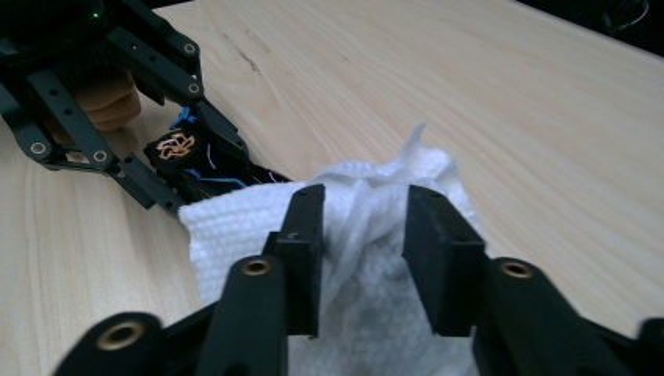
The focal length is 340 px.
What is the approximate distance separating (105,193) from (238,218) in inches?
6.04

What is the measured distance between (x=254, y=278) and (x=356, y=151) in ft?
0.598

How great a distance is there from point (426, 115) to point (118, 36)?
206mm

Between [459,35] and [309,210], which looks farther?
[459,35]

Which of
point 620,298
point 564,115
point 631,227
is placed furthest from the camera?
point 564,115

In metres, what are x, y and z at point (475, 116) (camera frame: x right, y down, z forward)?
(0.111, -0.055, 0.263)

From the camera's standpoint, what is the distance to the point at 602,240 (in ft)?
0.619

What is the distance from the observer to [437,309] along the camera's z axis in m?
0.072

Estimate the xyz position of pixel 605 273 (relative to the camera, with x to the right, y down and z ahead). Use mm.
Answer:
(142, 45, 176)

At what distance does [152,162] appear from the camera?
16.1 cm

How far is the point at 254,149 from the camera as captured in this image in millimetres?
241

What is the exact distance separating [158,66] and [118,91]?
0.160ft

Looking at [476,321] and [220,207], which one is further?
[220,207]

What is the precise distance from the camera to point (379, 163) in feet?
0.752

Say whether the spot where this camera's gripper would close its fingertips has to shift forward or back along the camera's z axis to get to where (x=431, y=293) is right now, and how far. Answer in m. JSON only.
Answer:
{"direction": "back", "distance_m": 0.036}

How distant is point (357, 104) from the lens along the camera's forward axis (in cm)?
27.6

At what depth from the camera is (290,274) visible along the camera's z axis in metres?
0.071

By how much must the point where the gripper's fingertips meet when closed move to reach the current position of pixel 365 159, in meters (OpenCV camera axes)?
(0.014, -0.026, 0.121)

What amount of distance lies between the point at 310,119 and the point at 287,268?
0.204 metres

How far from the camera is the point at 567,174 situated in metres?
0.222

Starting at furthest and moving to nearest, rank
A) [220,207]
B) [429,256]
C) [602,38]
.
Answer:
1. [602,38]
2. [220,207]
3. [429,256]

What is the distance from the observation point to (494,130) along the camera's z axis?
252 millimetres

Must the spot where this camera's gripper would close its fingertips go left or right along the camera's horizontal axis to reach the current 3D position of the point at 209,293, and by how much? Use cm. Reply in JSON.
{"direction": "left", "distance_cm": 4.9}

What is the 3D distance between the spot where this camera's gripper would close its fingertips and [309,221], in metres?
0.036

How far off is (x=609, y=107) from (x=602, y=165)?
0.253ft

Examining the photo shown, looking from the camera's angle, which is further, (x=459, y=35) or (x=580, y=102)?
(x=459, y=35)

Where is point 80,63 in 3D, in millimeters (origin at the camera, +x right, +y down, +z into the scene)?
(-126, -62, 169)
